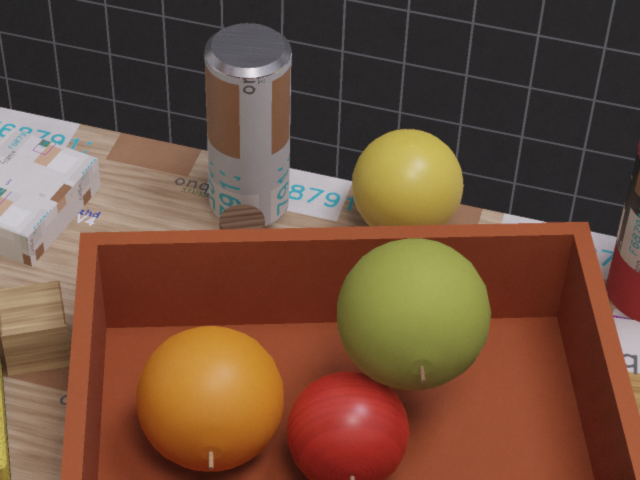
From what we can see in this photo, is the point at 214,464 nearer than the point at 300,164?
Yes

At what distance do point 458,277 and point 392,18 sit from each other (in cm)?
55.8

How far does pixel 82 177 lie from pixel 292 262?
0.179m

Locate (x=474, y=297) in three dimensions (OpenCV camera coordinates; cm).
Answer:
(8.1, 3.0, 78.6)

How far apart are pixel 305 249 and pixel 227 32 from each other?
147mm

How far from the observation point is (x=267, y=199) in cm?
96.9

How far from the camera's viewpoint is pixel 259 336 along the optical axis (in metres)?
0.914

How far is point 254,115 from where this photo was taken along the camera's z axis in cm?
91.5

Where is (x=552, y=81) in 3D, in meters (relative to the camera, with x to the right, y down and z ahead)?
(0.202, -0.138, 1.299)

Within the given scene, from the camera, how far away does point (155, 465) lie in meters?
0.843

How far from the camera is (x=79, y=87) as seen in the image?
146.1 centimetres

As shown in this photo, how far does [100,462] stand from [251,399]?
0.108 metres

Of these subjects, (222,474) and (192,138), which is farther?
(192,138)

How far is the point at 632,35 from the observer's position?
1245 mm

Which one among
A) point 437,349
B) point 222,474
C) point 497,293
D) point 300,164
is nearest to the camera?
point 437,349

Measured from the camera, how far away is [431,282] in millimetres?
776

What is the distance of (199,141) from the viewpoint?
4.809 ft
